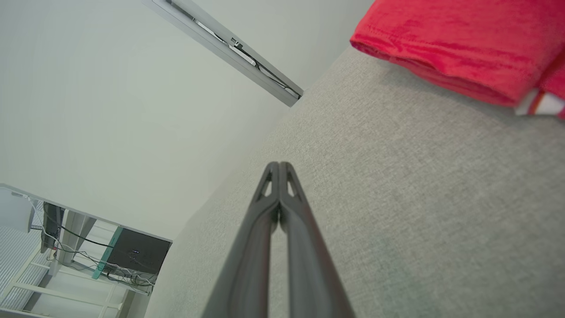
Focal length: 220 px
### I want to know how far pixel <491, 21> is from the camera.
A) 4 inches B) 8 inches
A

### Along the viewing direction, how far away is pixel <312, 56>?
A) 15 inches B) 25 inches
B

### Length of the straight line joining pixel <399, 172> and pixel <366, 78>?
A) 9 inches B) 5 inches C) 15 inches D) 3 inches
B

